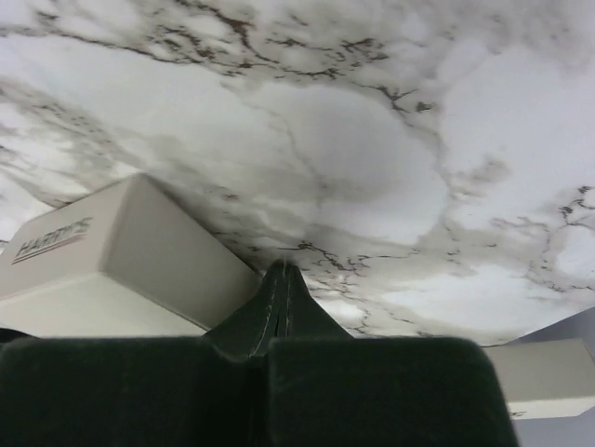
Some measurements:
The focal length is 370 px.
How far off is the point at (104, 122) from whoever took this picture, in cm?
It's roughly 9.2 centimeters from the lens.
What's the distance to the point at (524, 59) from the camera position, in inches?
About 3.1 inches.
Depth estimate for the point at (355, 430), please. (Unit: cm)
I'd estimate 2.9 centimeters.
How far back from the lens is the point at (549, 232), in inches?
Its depth is about 5.2 inches.
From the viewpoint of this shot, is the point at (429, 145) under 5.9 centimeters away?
No
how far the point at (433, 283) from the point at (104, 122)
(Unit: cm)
Approximately 14.0 centimeters.
